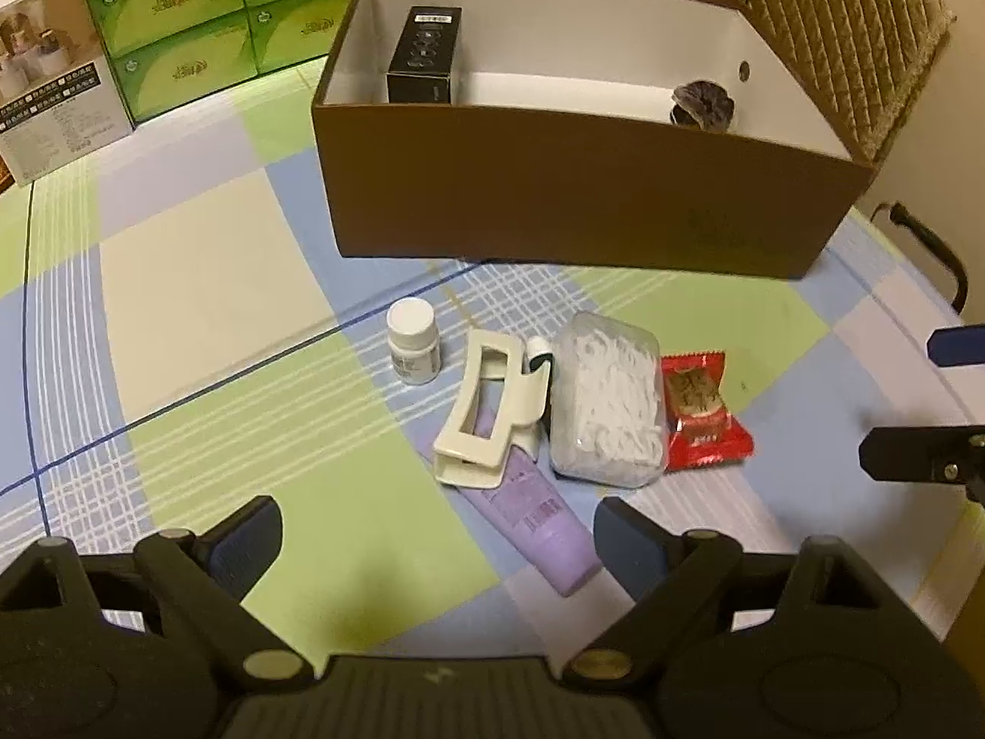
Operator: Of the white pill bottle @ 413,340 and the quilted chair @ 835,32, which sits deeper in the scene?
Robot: the quilted chair
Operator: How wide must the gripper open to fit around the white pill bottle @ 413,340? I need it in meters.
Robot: 0.026 meters
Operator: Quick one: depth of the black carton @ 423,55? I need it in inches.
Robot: 13.9 inches
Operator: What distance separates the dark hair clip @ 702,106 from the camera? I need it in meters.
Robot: 0.407 meters
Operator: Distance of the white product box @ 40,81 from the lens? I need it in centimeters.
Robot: 34.7 centimeters
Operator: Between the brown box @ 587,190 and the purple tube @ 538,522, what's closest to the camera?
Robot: the purple tube
